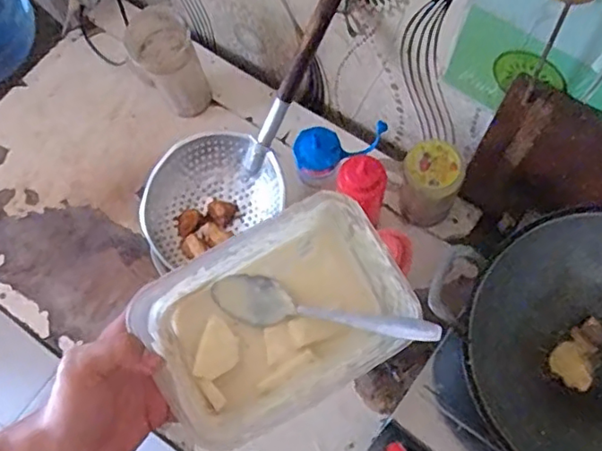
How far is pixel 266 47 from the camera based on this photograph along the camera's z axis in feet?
2.978

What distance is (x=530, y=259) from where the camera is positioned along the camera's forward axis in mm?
686

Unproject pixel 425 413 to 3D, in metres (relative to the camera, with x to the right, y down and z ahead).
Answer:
(0.145, 0.219, 0.693)

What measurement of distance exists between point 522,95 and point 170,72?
465mm

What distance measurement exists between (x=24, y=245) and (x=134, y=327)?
594 millimetres

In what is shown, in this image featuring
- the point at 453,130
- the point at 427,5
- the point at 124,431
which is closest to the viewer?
the point at 124,431

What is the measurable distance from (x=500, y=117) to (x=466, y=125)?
0.261ft

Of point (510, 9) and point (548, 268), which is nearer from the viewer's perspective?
point (510, 9)

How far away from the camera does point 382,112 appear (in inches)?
33.41

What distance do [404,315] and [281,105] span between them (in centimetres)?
41.4

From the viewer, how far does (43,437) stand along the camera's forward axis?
1.211 feet

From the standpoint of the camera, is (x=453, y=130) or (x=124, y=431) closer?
(x=124, y=431)

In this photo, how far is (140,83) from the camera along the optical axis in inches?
37.60

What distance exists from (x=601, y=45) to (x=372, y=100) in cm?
34.8

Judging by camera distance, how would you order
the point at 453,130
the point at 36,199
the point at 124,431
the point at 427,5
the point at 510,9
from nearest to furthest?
the point at 124,431 < the point at 510,9 < the point at 427,5 < the point at 453,130 < the point at 36,199

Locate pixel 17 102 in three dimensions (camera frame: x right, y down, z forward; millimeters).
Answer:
(-449, -195, 945)

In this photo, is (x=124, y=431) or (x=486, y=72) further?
(x=486, y=72)

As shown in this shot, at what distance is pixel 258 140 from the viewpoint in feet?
2.551

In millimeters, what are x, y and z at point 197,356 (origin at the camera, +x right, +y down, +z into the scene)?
(-75, 95, 432)

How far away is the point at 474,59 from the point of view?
0.648 metres

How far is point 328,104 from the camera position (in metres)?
0.924

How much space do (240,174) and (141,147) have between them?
22.1 cm

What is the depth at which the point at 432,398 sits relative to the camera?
696 mm
